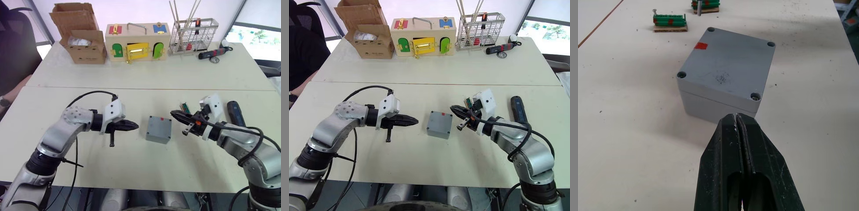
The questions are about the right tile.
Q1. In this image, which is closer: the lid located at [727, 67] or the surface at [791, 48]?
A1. The lid located at [727, 67]

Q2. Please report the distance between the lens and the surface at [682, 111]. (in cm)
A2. Approx. 18.6 cm

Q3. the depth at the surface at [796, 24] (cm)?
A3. Approx. 29.1 cm

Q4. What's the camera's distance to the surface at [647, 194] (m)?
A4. Approx. 0.143 m

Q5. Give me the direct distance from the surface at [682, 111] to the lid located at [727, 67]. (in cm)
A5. Approx. 7.2 cm

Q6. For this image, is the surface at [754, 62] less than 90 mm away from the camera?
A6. No

